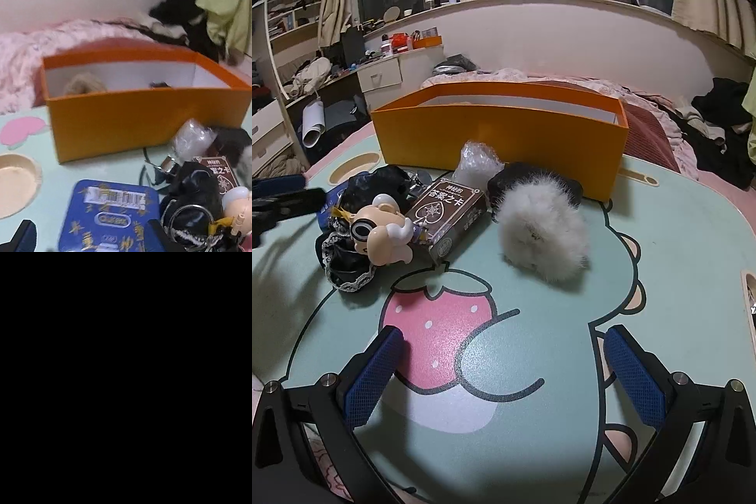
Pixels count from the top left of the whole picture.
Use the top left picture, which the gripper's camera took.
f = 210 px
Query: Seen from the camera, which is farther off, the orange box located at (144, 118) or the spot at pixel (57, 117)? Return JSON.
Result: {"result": "orange box located at (144, 118)"}
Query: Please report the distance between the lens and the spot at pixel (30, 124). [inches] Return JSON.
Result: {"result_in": 9.3}
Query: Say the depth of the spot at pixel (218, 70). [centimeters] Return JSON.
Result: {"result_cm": 28.3}
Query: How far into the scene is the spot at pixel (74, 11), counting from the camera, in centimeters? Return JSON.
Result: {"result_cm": 119.1}
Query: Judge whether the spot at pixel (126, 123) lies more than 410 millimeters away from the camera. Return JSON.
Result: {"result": false}
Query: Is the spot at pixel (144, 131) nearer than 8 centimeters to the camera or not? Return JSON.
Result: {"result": false}
